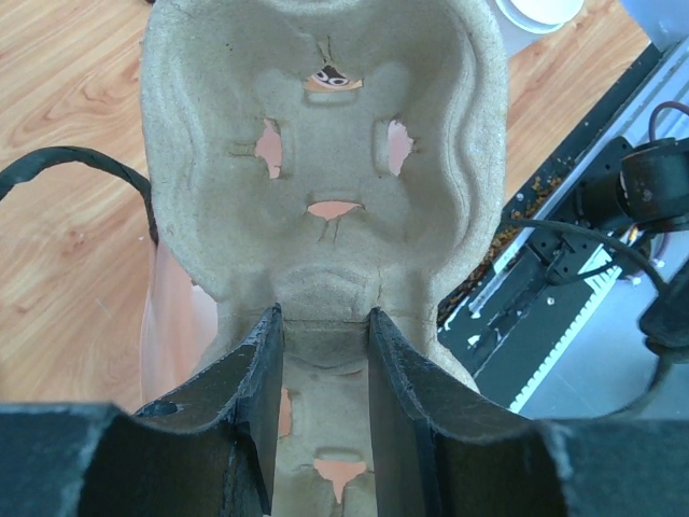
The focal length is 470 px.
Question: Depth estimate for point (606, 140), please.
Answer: about 59.3 centimetres

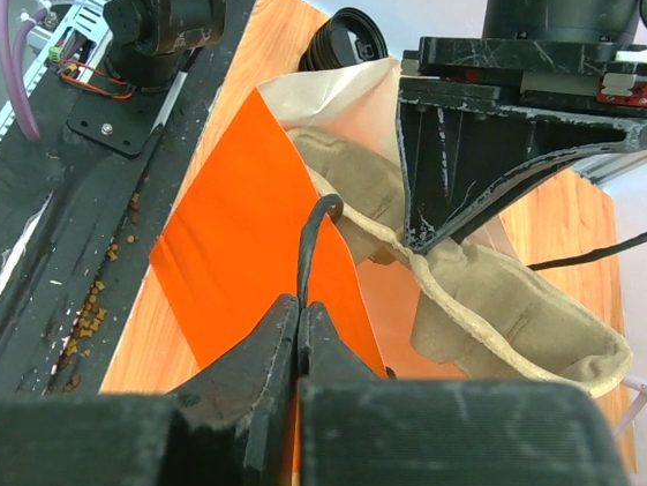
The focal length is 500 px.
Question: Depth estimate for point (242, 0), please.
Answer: about 63.2 centimetres

